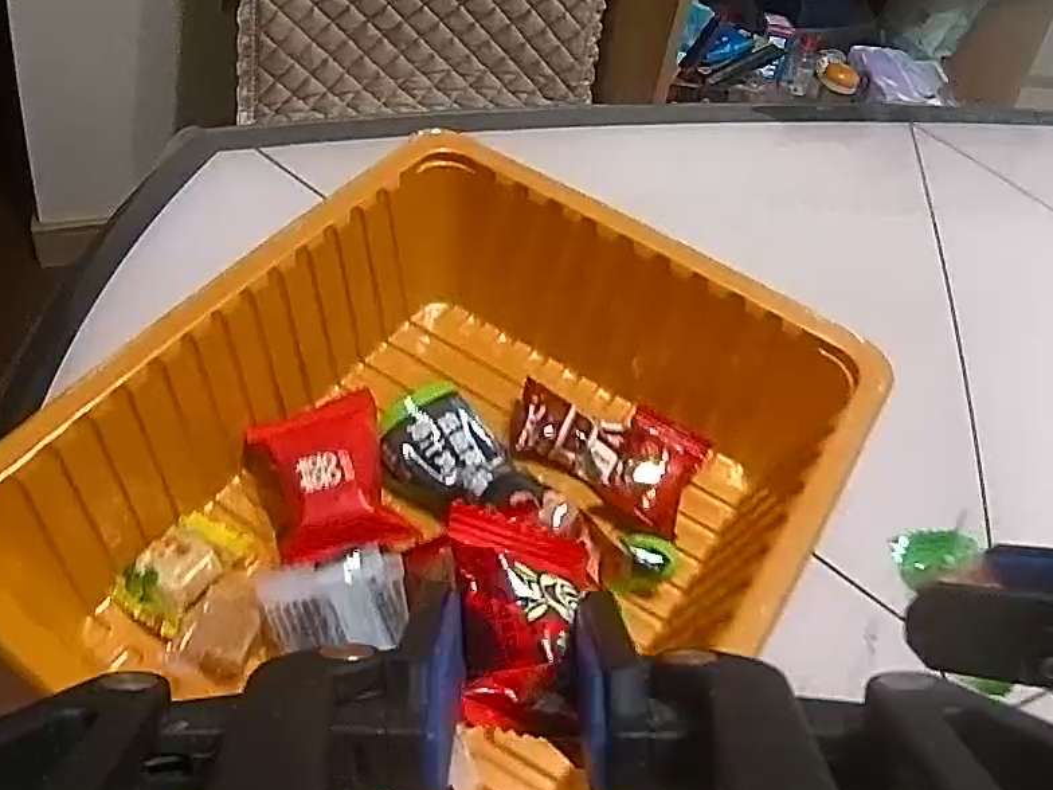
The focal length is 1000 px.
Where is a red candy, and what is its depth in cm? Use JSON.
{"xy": [320, 465], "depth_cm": 33.3}
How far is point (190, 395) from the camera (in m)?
0.324
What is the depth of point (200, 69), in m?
1.334
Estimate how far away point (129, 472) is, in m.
0.307
